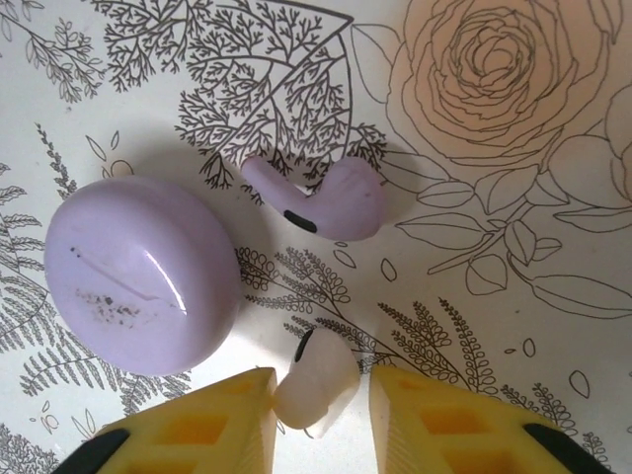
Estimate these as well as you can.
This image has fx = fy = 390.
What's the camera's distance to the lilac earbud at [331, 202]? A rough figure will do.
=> ~0.07 metres.
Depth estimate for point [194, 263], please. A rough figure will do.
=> ~0.08 metres.
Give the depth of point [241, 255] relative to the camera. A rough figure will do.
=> ~0.10 metres.
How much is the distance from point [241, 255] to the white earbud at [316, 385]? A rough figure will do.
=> ~0.04 metres.
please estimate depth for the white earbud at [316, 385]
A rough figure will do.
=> ~0.09 metres.
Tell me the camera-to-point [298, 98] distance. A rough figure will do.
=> ~0.08 metres.
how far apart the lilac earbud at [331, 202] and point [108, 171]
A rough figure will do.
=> ~0.07 metres.
